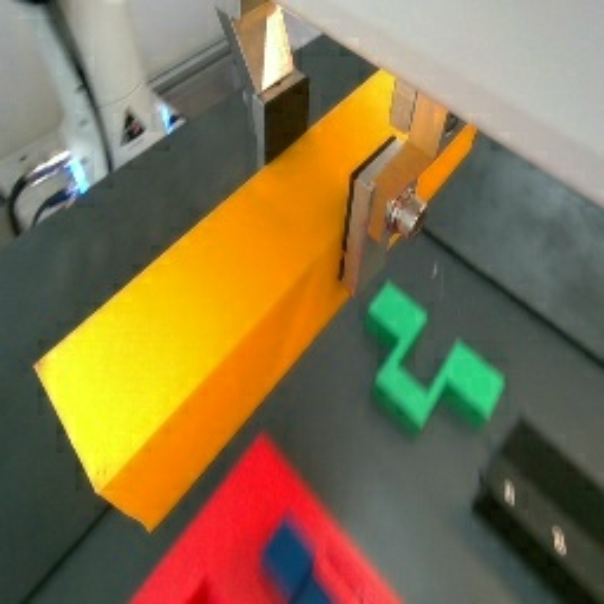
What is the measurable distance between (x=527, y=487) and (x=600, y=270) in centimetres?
23.7

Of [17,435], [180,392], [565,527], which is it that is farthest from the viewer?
[565,527]

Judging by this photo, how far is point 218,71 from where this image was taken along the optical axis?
0.887 metres

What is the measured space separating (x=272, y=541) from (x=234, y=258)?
0.635 feet

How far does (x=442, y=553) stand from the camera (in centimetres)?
36.0

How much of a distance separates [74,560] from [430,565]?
34.6 centimetres

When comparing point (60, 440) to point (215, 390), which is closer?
point (215, 390)

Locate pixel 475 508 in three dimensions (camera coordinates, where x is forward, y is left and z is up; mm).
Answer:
(373, -184, -156)

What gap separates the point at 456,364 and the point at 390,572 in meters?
0.185

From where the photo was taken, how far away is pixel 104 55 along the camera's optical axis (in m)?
0.423

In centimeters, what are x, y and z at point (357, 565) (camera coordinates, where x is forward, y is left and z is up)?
(30.6, -5.2, -16.3)

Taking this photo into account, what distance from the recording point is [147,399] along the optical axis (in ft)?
0.344

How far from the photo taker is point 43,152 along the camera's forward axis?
2.102 feet

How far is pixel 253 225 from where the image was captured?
0.136m

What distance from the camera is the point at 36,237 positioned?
33.4 cm

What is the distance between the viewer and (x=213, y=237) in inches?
5.24

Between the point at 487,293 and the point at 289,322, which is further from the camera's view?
the point at 487,293

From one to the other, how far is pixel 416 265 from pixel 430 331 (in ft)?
0.288

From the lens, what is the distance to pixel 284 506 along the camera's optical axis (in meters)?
0.328

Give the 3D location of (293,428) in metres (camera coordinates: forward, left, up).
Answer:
(0.419, 0.001, -0.105)

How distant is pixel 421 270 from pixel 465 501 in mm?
243

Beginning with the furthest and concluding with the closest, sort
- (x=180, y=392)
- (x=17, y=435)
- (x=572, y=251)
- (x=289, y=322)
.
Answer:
1. (x=572, y=251)
2. (x=17, y=435)
3. (x=289, y=322)
4. (x=180, y=392)

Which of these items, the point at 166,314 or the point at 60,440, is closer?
the point at 166,314
